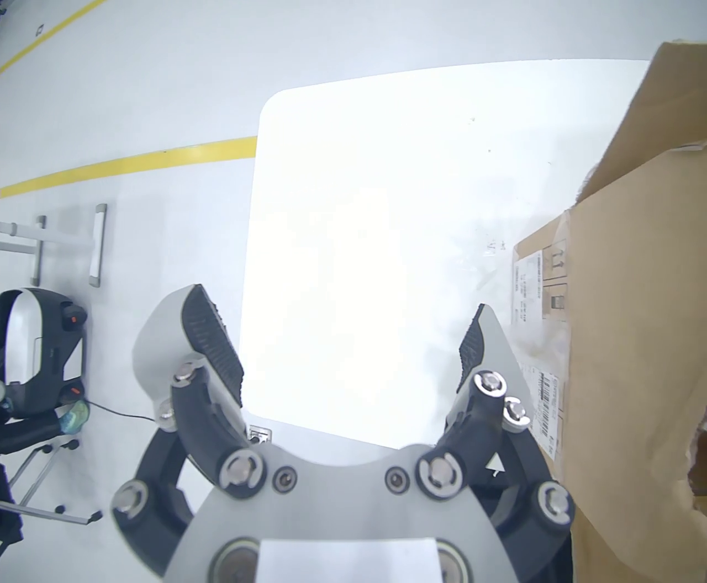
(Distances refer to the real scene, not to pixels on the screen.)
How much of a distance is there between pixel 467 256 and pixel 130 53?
2383mm

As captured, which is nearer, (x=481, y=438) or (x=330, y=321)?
(x=481, y=438)

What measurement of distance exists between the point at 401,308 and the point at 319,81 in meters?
1.24

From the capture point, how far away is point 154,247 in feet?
4.41

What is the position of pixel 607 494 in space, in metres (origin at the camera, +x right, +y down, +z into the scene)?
(0.168, 0.127, 0.148)

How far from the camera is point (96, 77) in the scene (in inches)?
61.33

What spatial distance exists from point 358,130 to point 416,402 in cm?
43.9

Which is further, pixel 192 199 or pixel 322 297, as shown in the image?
pixel 192 199

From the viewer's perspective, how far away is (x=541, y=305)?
0.26m

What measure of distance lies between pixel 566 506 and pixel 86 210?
88.27 inches

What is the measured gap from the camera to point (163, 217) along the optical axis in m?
1.33

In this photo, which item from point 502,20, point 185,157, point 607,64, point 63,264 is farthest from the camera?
point 63,264

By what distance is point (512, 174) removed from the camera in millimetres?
362

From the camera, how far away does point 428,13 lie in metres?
1.03

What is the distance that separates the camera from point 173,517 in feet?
0.21

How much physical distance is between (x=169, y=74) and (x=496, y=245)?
77.03 inches

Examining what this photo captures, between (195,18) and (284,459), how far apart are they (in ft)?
7.32

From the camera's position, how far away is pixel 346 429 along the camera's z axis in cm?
41.8

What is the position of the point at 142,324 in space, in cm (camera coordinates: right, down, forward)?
(-106.3, 16.0, 134.6)

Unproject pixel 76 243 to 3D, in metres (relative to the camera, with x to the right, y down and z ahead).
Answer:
(-1.524, -0.289, 1.405)

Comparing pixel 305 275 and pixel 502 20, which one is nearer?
pixel 305 275

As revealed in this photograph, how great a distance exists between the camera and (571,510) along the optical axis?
0.198 ft

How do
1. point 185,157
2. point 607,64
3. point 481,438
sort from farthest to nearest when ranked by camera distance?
1. point 185,157
2. point 607,64
3. point 481,438
